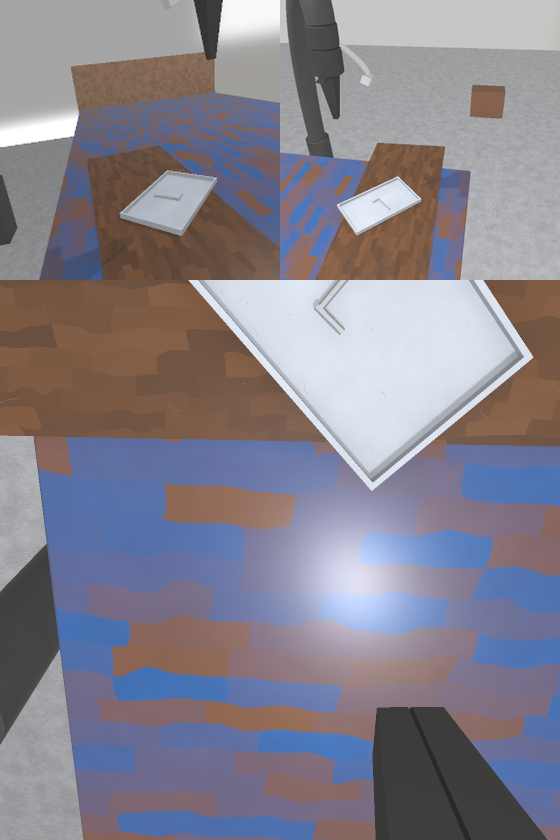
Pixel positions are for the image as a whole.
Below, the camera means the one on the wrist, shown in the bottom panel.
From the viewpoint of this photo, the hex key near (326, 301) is 33 centimeters away.
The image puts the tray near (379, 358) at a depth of 35 centimeters.
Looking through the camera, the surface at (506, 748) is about 50 centimeters away.
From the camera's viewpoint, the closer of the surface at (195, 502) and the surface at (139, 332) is the surface at (139, 332).
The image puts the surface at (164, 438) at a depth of 37 centimeters.
